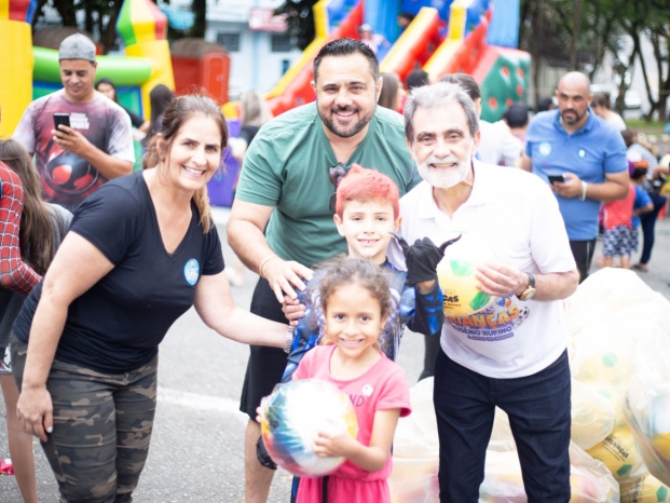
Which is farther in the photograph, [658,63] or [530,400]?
[658,63]

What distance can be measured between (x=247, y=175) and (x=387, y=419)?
136 cm

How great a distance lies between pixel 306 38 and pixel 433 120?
74.1 ft

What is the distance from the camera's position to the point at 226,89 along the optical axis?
1544cm

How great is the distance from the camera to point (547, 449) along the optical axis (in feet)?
8.99

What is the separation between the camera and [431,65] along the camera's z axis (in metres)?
12.1

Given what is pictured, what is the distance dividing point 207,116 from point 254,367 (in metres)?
1.18

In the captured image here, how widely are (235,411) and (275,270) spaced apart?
2262 millimetres

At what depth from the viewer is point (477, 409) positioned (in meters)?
2.82

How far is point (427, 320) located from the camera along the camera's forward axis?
237 centimetres

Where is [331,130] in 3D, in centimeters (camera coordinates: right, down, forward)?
(-1, -48, 301)

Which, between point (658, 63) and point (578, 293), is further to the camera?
point (658, 63)

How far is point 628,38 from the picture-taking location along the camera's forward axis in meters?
41.9

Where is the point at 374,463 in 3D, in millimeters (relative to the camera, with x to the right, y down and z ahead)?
(112, 597, 2146)

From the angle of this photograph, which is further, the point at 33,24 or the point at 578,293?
the point at 33,24

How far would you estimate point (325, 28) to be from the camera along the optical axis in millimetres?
13641

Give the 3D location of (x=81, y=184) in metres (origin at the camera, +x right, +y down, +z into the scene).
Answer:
(-1.70, -0.45, 5.11)

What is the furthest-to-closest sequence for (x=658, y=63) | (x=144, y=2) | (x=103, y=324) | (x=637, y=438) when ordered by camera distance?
1. (x=658, y=63)
2. (x=144, y=2)
3. (x=637, y=438)
4. (x=103, y=324)

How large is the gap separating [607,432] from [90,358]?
231cm

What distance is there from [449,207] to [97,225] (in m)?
1.18

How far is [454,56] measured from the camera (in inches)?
484

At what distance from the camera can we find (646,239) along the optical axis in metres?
9.51

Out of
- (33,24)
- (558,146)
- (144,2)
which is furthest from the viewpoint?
(33,24)
